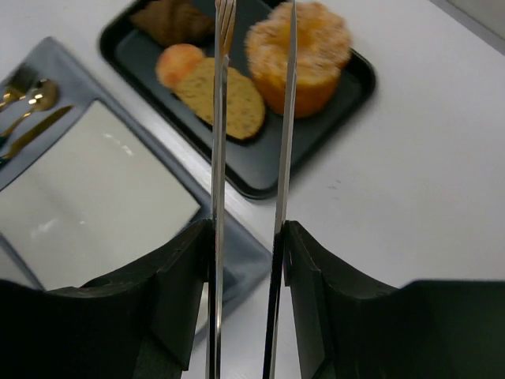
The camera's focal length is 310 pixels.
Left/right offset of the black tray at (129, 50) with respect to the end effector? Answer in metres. Left 0.187m
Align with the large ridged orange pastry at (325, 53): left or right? Right
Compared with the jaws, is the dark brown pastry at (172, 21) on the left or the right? Left
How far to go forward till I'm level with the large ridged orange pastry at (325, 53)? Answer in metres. 0.253m
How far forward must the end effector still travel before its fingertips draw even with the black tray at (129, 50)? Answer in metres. 0.358m
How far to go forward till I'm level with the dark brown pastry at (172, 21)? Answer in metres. 0.345m
